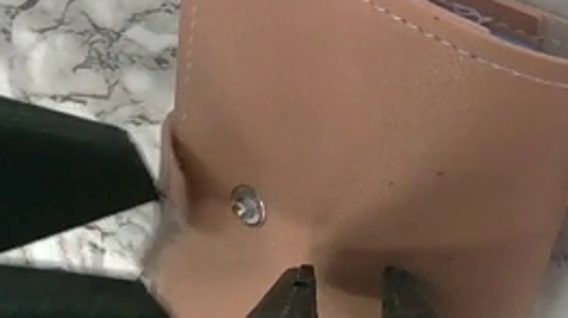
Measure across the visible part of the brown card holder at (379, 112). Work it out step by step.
Physical span: about 7.6 cm
Edges: (165, 143), (541, 278)
Span in the image = sqrt((541 - 165)^2 + (278 - 143)^2) = 400 px
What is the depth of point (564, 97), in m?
0.124
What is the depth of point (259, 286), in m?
0.165
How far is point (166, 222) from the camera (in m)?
0.173
